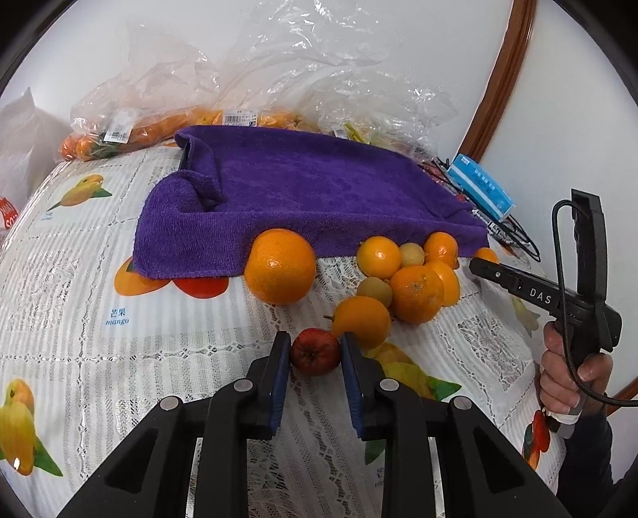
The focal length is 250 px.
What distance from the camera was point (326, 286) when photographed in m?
0.172

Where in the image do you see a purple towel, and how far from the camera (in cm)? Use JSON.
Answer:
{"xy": [303, 191], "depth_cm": 24.2}

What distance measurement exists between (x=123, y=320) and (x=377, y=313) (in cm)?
14.8

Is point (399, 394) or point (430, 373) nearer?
point (399, 394)

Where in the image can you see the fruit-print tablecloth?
(100, 278)

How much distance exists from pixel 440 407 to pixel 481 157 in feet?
2.647

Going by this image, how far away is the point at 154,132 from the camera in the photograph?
0.246m

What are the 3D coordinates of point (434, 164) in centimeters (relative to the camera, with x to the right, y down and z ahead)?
(23.7, -22.1, 40.6)

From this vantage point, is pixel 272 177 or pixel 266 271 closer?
pixel 266 271

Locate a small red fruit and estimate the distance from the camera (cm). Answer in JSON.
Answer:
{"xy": [315, 351], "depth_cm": 11.2}

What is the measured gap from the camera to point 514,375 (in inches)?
6.03

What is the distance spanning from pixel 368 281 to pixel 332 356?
0.065m

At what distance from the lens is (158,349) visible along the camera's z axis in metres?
0.107

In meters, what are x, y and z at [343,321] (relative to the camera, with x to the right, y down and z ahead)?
(0.015, 0.024, 0.128)

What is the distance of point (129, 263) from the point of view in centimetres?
13.4

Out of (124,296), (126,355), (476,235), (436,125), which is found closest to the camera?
(126,355)

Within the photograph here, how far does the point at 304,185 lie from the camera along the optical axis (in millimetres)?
253

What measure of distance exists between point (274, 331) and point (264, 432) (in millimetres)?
76

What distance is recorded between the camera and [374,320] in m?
0.128

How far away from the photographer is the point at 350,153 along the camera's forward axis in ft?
1.094
